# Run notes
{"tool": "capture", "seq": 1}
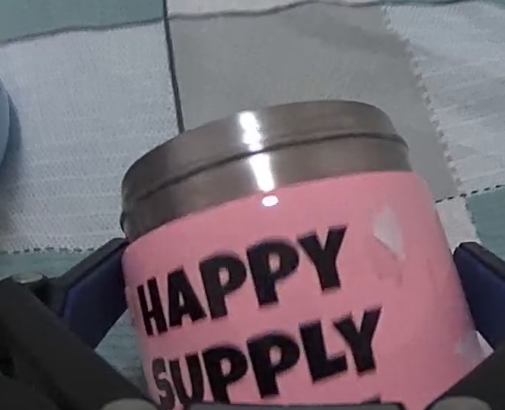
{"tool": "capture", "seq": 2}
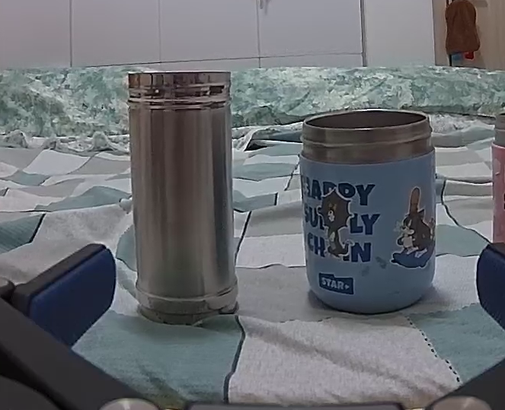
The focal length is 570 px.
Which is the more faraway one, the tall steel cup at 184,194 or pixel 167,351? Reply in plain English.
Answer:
The tall steel cup at 184,194 lies farther out.
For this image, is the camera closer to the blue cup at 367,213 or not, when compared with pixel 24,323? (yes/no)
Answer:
no
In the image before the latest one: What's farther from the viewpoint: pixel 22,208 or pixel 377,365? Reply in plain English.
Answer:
The more distant is pixel 22,208.
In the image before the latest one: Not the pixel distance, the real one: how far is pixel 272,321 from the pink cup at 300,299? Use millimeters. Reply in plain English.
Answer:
I'd say 7 mm.
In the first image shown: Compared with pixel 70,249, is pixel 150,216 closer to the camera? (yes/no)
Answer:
yes
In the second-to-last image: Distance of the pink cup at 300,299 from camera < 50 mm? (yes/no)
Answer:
no
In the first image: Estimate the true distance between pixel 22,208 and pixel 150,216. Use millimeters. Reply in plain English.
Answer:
Somewhere around 109 mm.
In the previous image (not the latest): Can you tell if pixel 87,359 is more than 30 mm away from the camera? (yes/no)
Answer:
yes
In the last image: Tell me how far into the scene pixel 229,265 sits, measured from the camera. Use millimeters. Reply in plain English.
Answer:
That's 347 mm.
